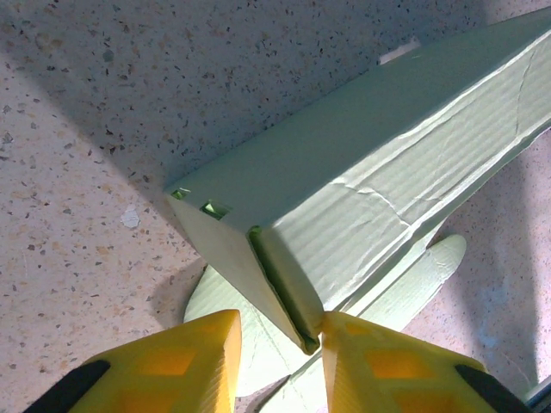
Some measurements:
Q1. Say which is more distant from the camera: pixel <81, 57> or pixel <245, 64>.
A1. pixel <245, 64>

Q2. From where the camera sits, does pixel <289, 266> lie nearer than pixel <74, 222>?
A2. yes

Q3. Camera distance of pixel <346, 234>? Report lengths in centimetres.
A3. approx. 9.5 centimeters

Q4. How far is pixel <507, 58> from pixel <245, 64>? Report lengths in centimetres.
A4. approx. 11.3 centimeters

Q5. When you look at this photo, can you tell me which of the two, pixel <507, 58> or pixel <380, 307>, is positioned farther away from the camera that took it?
A5. pixel <380, 307>

